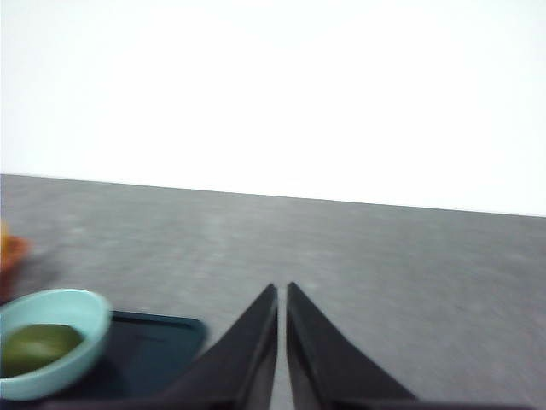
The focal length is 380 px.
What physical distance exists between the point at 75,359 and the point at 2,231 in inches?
9.83

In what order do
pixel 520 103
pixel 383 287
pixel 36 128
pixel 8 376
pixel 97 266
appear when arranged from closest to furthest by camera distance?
pixel 8 376 → pixel 383 287 → pixel 97 266 → pixel 520 103 → pixel 36 128

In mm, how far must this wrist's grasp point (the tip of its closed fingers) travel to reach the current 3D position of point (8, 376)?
362

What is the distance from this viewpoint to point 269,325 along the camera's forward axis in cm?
9.5

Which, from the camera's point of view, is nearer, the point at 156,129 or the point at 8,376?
the point at 8,376

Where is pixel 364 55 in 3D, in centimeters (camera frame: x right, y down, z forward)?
(14.0, -24.4, 63.6)

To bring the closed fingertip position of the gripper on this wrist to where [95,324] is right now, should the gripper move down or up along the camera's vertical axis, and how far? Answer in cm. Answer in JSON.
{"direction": "down", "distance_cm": 9.5}

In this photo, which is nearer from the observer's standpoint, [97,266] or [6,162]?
[97,266]

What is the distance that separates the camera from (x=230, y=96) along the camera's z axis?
70.4 cm

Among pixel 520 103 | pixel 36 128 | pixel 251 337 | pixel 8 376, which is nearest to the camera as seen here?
pixel 251 337

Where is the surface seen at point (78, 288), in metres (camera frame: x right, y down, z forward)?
(-0.265, 0.112, 0.511)

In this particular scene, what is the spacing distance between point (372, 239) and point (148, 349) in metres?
0.369

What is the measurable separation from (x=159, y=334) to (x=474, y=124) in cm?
58.1

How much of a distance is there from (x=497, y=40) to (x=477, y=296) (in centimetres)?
39.1

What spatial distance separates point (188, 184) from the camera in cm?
79.6

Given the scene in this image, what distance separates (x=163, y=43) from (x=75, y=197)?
13.49 inches

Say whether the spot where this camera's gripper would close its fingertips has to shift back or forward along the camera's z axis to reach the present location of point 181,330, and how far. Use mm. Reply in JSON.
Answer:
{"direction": "forward", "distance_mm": 316}

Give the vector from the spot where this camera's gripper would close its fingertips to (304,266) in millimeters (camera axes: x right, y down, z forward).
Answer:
(35, 60, 432)

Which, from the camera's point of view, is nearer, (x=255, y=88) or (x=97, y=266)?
(x=97, y=266)

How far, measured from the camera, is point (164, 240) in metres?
0.618

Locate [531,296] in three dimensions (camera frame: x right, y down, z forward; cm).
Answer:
(32.3, 11.9, 49.4)

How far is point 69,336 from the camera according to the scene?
369 millimetres

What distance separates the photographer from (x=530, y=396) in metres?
0.364

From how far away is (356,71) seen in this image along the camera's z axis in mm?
648

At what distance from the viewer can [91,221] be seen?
0.674m

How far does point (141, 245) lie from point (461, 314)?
1.518ft

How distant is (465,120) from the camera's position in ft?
2.131
